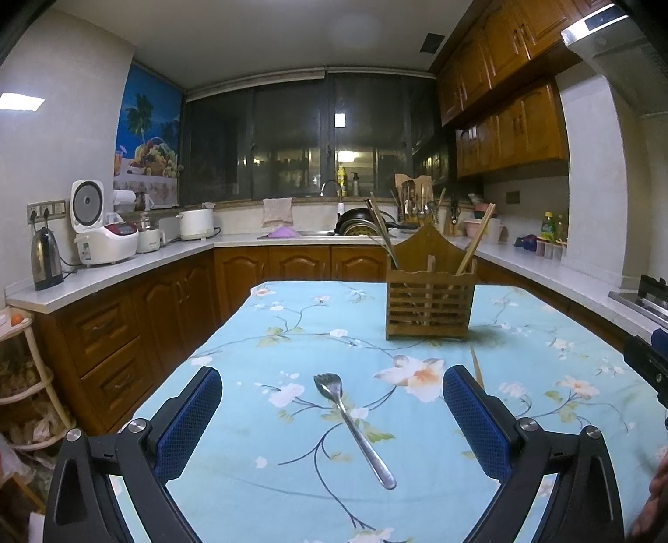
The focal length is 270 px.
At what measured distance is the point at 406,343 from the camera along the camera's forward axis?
1.343 feet

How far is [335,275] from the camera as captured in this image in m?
1.49

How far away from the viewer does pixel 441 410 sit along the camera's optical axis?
25.1cm

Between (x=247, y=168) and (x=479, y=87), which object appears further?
(x=247, y=168)

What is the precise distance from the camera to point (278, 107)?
1.96m

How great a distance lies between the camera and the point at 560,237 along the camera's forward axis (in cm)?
103.4

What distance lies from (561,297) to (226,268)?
1.60 metres

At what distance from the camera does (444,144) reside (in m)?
1.95

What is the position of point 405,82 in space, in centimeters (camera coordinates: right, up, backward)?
(60.3, 163.5, -184.1)

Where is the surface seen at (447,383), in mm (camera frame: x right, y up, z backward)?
(50, -48, -104)

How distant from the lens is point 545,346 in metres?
0.35

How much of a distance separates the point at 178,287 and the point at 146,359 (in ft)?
1.32

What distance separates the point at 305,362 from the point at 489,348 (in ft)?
0.96

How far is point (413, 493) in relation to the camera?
0.503ft

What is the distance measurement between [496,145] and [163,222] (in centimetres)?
216.2

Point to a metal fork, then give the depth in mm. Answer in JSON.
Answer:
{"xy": [353, 426], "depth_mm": 238}

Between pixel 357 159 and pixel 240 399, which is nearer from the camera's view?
pixel 240 399

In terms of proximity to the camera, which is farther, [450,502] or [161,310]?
[161,310]
